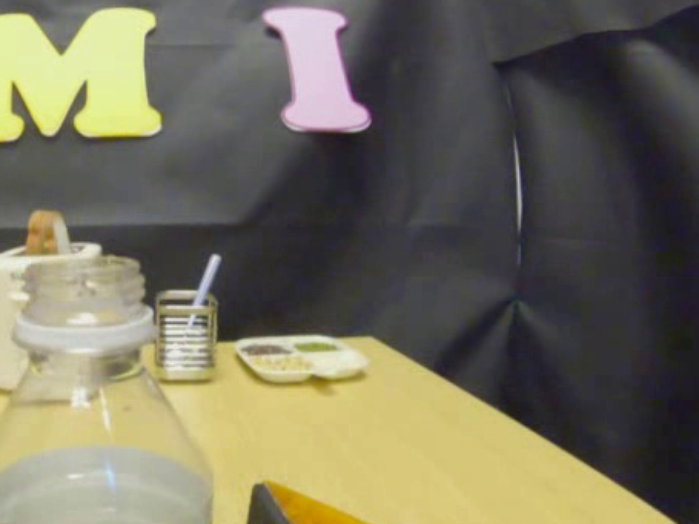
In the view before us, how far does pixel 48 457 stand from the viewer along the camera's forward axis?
0.277 ft

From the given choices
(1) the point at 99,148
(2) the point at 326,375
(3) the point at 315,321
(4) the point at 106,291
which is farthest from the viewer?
(3) the point at 315,321

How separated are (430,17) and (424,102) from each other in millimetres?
240

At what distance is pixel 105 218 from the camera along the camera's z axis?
69.0 cm

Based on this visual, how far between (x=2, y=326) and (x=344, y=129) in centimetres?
67.0

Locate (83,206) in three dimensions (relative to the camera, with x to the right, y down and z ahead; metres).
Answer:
(-0.399, -0.104, 0.675)

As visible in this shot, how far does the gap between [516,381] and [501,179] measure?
0.460 metres

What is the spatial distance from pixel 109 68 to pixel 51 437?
2.625 feet

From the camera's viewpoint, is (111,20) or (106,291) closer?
(106,291)

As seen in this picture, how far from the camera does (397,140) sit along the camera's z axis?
905 mm

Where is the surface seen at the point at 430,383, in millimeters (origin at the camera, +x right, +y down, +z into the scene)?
(109, 161, 589)

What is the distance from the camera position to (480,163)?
95.6cm

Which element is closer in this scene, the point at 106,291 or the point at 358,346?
the point at 106,291

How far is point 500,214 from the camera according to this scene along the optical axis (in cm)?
97.8

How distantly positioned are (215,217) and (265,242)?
0.306 ft

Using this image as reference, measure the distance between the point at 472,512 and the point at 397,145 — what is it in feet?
2.435

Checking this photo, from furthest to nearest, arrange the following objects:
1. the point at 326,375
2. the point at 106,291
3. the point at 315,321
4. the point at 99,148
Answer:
the point at 315,321 → the point at 99,148 → the point at 326,375 → the point at 106,291

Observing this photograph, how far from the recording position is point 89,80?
0.681 meters

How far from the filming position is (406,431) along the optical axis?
43.9cm

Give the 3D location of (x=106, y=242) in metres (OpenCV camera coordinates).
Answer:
(-0.367, -0.039, 0.691)

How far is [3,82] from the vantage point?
615mm

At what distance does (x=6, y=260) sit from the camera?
15.95 inches
